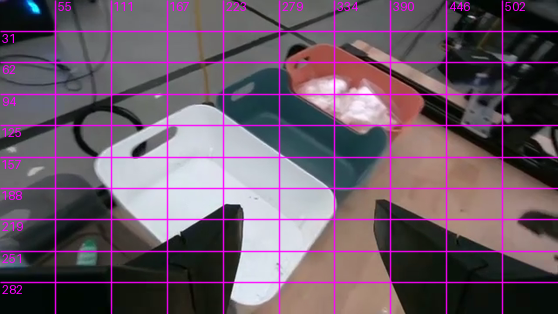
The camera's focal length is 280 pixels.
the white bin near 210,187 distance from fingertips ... 25.7 cm
